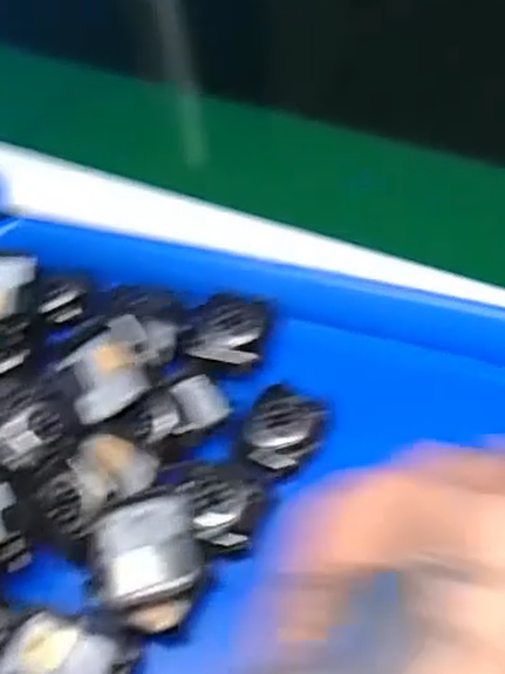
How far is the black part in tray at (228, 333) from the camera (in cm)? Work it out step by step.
Edges: (181, 333), (271, 333)
Physical size ~ 4.5 cm
Size in the image = 271 - 181 = 90 px
Focal length ~ 870 px
Distance from the camera = focal length * physical size / size in the image = 870 * 4.5 / 90 = 43.5 cm
